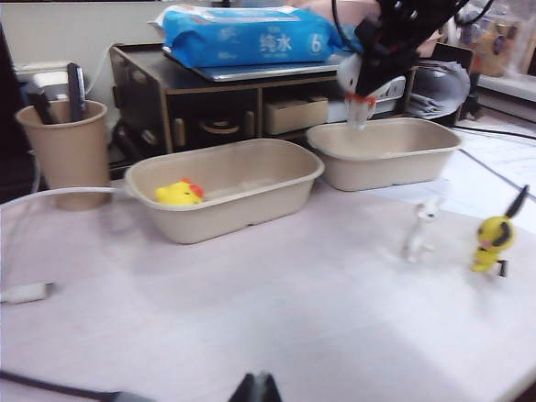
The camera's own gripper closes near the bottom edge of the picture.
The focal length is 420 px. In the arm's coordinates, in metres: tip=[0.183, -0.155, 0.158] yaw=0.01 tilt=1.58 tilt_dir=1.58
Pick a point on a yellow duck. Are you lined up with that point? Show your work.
Yellow duck: pixel (180, 193)
Spot straight below the gripper: below the image
Error right in the image: about -0.098 m
Error up in the image: about 0.275 m
Image right, in the arm's axes = (cos(yaw), sin(yaw)) = (cos(0.01), sin(0.01)) = (1.000, 0.010)
Image up, in the arm's axes = (-sin(yaw), cos(yaw)) = (-0.010, 1.000)
Move = error right * image right + error up * image up = -0.098 * (1.000, 0.010) + 0.275 * (-0.010, 1.000) = (-0.101, 0.274) m
New position = tip + move = (0.183, -0.155) + (-0.101, 0.274) = (0.082, 0.119) m
Distance to move = sqrt((-0.101)^2 + 0.274^2) = 0.292 m
Lined up (within 0.02 m)? 0.292 >= 0.02, so no
